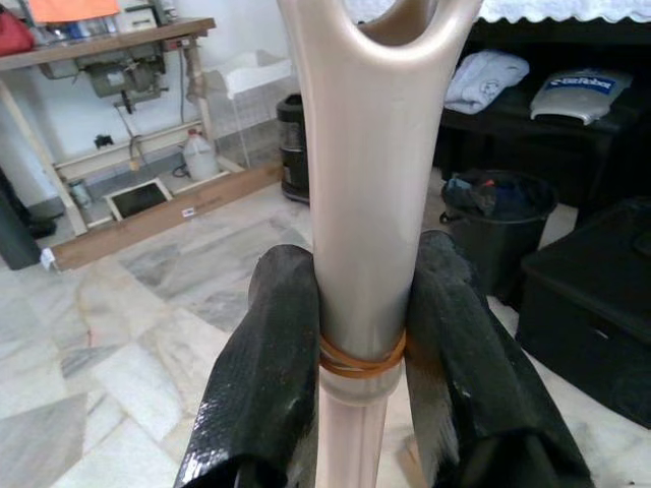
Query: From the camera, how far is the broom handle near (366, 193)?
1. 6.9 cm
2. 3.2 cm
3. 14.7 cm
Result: 1
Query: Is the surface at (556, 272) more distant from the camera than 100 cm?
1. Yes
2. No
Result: 2
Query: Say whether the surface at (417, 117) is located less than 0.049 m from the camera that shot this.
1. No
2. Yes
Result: 1
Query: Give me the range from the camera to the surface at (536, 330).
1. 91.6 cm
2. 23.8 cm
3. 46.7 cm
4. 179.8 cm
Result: 1
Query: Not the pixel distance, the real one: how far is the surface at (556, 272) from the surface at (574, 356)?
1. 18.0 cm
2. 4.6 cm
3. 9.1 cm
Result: 1
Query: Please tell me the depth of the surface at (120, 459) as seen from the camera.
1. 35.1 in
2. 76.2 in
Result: 1
